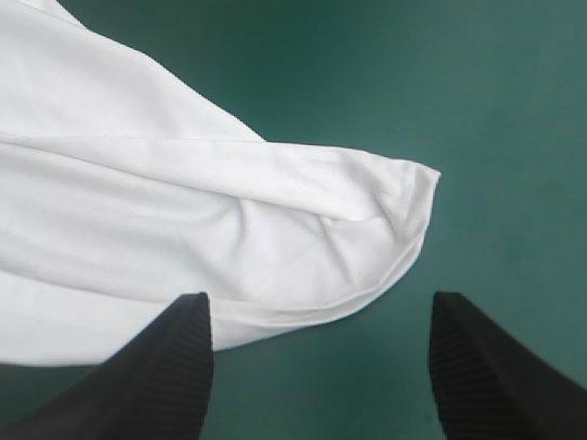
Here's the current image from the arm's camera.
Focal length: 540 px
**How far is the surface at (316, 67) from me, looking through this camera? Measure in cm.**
36.2 cm.

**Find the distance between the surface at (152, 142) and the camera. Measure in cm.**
35.3 cm.

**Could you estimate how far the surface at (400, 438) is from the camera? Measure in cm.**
29.9 cm.

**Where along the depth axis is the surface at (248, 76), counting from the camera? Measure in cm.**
36.6 cm.

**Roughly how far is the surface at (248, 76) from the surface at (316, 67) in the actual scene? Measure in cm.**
4.7 cm.

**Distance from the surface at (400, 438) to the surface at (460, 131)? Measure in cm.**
18.5 cm.

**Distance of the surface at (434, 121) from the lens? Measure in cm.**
34.3 cm.

